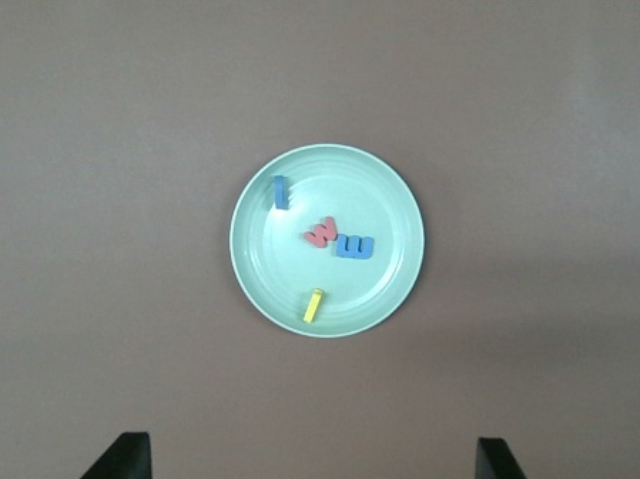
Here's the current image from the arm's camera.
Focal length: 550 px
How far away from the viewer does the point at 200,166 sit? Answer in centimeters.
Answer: 59.6 cm
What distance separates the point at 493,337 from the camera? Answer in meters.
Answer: 0.592 m
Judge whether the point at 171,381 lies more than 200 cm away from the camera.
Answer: no
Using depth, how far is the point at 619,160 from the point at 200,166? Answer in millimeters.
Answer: 449 mm
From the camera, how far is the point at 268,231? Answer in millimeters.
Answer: 589 mm
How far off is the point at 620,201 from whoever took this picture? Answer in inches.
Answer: 22.8 in
